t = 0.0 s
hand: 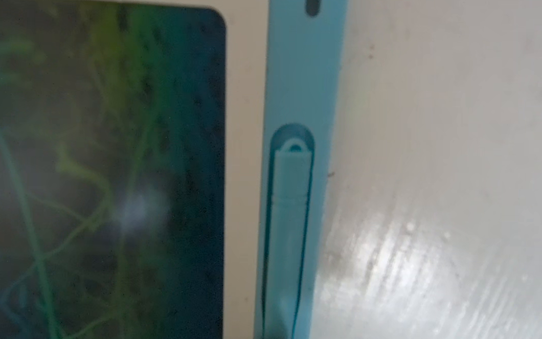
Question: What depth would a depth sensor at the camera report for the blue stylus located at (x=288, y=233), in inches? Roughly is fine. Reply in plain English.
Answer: 3 inches.

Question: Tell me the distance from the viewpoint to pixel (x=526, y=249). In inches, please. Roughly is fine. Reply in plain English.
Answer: Depth: 4 inches.

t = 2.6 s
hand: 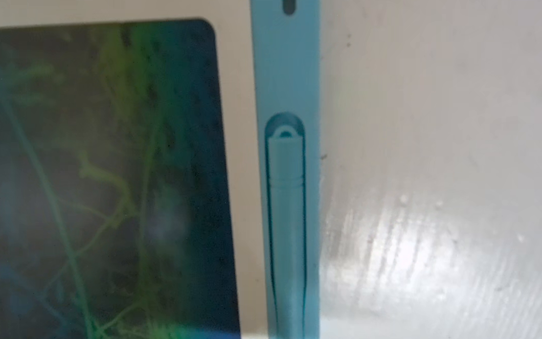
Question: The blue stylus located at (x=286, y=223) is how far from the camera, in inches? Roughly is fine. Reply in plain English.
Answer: Approximately 4 inches.

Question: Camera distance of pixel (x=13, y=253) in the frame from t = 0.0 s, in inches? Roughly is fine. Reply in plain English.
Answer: 3 inches or so.

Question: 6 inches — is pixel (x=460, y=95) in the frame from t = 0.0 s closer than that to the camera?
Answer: yes

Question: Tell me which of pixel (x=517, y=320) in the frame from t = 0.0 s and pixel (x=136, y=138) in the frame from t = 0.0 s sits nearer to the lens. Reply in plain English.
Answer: Pixel (x=136, y=138) in the frame from t = 0.0 s is the nearer one.

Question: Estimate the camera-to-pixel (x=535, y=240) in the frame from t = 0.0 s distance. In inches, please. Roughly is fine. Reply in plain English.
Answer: Depth: 4 inches.

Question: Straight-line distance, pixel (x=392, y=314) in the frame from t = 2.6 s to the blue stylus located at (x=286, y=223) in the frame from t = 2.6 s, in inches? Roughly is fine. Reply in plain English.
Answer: It comes to 2 inches.

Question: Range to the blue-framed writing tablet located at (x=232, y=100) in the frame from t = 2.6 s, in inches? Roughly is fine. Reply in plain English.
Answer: About 3 inches from the camera.

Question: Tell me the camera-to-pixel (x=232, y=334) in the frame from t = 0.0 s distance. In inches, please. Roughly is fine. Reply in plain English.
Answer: Close to 4 inches.

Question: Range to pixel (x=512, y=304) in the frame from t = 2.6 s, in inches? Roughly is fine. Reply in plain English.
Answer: Depth: 4 inches.

